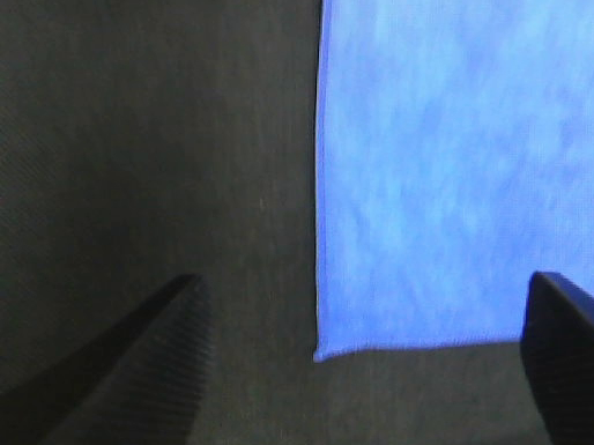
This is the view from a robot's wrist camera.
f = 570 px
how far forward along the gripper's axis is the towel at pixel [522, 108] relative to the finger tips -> About 24.4 centimeters
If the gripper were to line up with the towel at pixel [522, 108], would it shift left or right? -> Right
